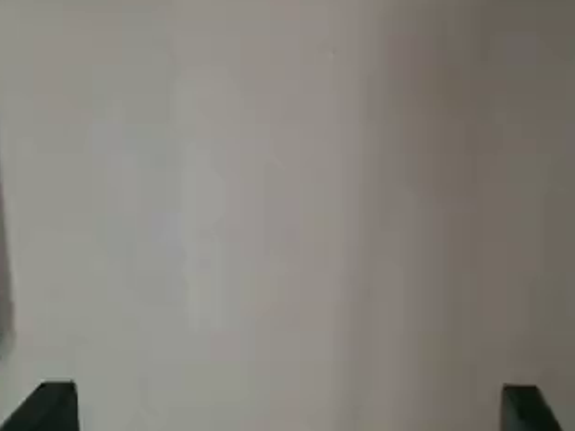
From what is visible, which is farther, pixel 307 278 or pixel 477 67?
pixel 307 278

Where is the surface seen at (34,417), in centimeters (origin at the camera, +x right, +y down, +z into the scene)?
(-4.3, 3.4, 12.9)

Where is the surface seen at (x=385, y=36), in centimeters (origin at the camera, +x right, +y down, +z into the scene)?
(7.8, -14.3, 55.8)

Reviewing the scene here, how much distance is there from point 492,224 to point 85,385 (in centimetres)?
37.1

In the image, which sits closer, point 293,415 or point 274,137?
point 274,137

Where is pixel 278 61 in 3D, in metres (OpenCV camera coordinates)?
(-0.007, -0.123, 0.567)

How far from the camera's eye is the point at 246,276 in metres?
0.607

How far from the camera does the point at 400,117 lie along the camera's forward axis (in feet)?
1.875

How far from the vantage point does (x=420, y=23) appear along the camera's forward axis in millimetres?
554

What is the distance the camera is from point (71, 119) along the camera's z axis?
0.586 meters

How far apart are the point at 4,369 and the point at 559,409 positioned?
18.81 inches

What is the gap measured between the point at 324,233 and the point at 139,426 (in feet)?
0.767

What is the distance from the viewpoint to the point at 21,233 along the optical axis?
0.609 meters

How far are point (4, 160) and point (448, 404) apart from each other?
424 millimetres

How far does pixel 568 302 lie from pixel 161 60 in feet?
1.285

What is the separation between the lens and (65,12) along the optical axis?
567 mm

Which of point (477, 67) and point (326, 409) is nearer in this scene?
point (477, 67)

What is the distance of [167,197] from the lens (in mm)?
595

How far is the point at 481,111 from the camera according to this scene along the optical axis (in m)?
0.567

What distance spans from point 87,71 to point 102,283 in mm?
176

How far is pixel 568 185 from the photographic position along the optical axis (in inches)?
22.70
